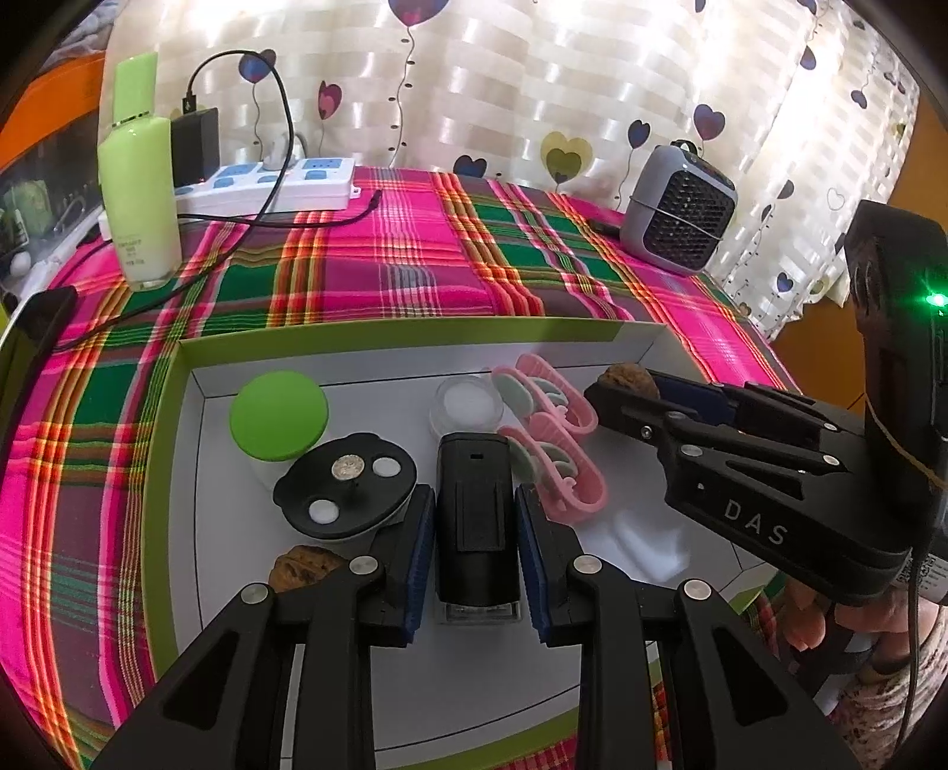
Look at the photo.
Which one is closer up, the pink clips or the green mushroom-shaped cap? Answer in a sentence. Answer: The green mushroom-shaped cap is the nearer one.
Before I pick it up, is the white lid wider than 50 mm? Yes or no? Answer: no
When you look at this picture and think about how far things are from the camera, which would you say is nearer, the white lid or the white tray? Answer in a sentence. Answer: The white tray is closer to the camera.
